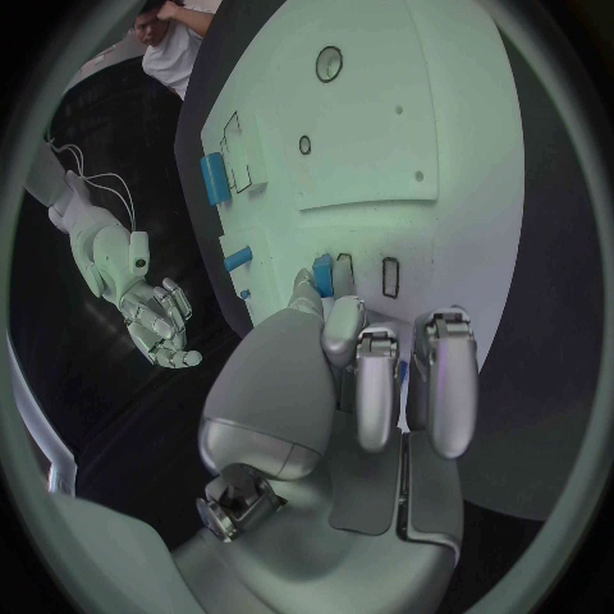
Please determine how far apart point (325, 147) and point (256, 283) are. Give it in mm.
approx. 190 mm
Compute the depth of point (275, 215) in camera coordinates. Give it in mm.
approx. 179 mm
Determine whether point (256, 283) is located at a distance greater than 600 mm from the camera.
no
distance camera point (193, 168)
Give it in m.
approx. 0.310 m
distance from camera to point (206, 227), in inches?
approx. 15.0 in
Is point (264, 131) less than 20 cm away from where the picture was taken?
yes
